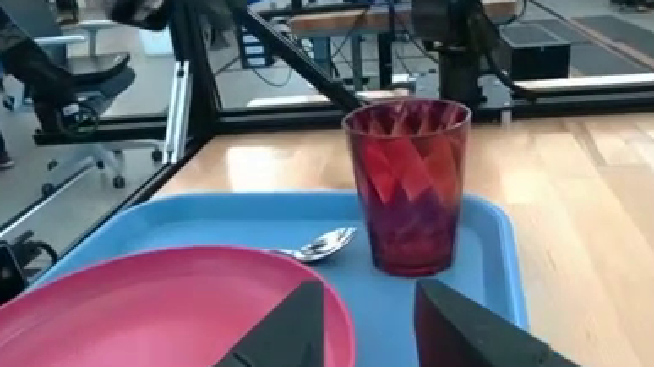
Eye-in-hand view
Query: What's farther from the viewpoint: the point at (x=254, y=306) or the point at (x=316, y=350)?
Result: point at (x=254, y=306)
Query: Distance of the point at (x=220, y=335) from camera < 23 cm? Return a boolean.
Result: false
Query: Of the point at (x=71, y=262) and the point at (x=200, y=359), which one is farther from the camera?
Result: point at (x=71, y=262)
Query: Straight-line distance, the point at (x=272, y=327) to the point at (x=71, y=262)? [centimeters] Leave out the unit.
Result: 41.1
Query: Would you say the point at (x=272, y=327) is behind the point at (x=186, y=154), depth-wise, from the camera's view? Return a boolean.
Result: false
